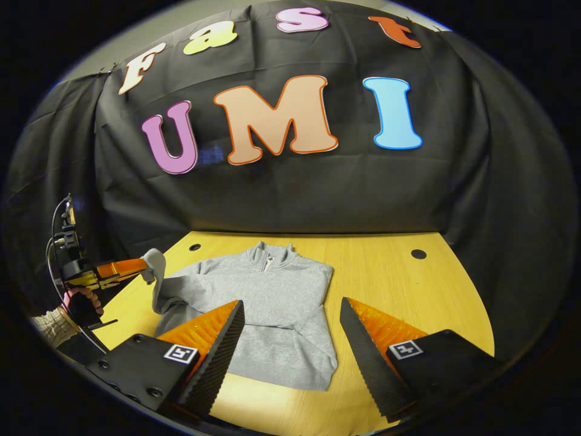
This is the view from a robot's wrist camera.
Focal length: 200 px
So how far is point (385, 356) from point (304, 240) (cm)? 62.6 cm
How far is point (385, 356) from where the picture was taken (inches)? 2.5 in
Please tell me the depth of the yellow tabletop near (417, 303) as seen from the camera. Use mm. 351 mm
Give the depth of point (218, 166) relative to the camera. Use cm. 65.1 cm
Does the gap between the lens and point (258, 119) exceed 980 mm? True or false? false
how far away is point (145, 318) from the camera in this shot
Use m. 0.365 m
